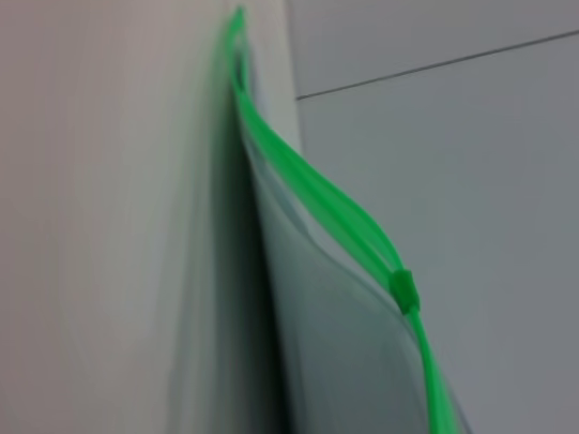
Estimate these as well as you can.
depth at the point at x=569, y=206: 20 in.
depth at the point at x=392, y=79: 23 in.
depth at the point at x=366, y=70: 24 in.
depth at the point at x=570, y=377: 17 in.
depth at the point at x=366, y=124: 23 in.
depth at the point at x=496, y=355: 18 in.
